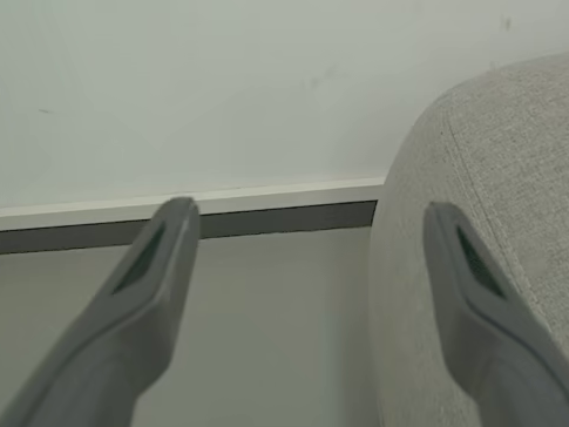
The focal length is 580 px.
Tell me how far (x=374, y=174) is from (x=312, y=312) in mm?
174

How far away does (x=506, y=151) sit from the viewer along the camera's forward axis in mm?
267

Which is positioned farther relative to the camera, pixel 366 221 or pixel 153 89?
pixel 366 221

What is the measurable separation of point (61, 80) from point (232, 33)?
0.182 metres

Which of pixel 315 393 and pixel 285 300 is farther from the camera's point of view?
pixel 285 300

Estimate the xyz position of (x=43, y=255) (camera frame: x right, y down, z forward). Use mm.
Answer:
(-298, 51, 735)

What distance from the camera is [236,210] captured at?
68.4 centimetres

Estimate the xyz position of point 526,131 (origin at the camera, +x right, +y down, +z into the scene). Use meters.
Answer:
(0.116, -0.039, 0.269)

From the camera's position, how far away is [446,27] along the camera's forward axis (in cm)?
55.0

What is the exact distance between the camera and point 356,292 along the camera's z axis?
0.644 m

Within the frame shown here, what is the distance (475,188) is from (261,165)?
415 millimetres

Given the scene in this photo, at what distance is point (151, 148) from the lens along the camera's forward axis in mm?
644

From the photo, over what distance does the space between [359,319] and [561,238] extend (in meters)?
0.412

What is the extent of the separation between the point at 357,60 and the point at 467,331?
1.710 feet

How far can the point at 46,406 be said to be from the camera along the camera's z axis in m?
0.071

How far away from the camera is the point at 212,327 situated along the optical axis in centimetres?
63.2

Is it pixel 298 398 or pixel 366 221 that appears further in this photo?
pixel 366 221

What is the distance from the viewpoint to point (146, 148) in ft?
2.111

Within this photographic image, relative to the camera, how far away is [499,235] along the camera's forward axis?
238 mm

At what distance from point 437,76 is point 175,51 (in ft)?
0.877

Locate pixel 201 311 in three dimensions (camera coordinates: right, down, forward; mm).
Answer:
(-92, 107, 647)
